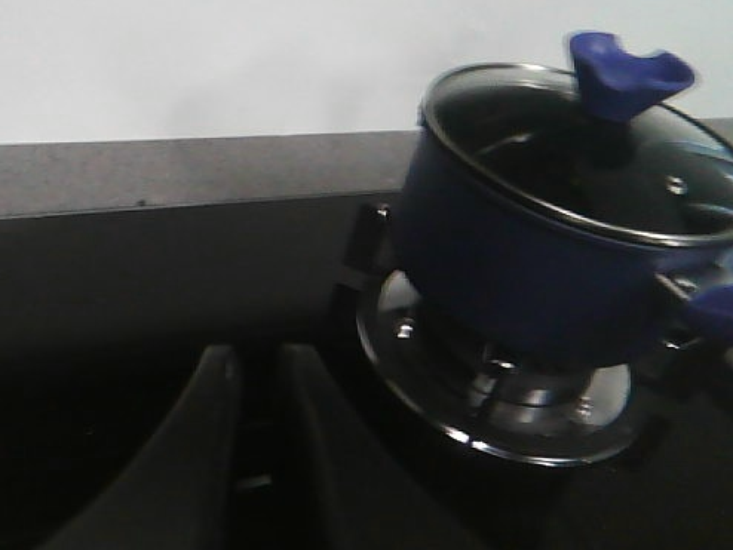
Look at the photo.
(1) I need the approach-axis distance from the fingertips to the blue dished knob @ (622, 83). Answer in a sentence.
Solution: The approach-axis offset between the TCP and the blue dished knob @ (622, 83) is 235 mm.
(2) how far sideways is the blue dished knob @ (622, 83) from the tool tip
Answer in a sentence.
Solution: The lateral move that lines the hand up with the blue dished knob @ (622, 83) is 169 mm to the right.
